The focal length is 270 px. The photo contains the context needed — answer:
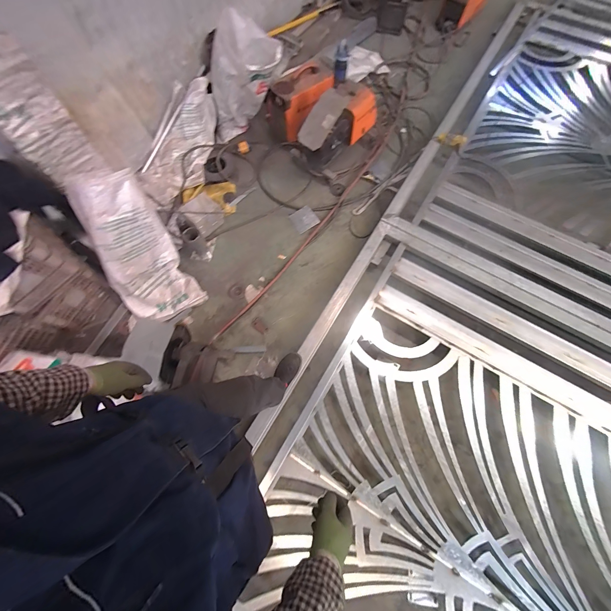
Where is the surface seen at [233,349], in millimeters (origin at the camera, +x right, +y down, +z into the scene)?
(-373, 231, 1411)

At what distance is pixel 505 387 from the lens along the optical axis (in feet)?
4.15

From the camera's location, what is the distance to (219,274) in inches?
61.95

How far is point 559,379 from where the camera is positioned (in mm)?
1263

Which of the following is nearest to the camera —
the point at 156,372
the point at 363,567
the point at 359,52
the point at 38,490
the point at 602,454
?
the point at 38,490

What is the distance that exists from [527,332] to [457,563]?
1048 millimetres

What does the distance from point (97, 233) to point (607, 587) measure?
99.04 inches

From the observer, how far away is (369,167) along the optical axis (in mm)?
1751

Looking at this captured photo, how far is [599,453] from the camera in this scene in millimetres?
1218

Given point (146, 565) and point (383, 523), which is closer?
point (146, 565)

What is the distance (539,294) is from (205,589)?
5.799 feet

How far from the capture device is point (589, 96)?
1823 mm

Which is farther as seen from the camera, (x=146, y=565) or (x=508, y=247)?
(x=508, y=247)

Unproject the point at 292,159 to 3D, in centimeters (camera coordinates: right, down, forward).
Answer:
(-8.2, -94.9, 176.1)

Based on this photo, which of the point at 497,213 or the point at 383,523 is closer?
the point at 383,523

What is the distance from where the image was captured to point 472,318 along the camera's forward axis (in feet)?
4.58

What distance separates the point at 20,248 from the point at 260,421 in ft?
3.85

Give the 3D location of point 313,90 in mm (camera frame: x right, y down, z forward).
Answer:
(47, -1289, 1621)

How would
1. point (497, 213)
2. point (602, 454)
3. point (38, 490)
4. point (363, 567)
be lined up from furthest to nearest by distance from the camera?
point (497, 213)
point (602, 454)
point (363, 567)
point (38, 490)

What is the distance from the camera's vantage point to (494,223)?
153.0 cm

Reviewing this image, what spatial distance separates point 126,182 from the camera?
1125 millimetres

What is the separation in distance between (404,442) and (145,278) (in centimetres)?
146.9

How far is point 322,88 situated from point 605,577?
8.896 ft
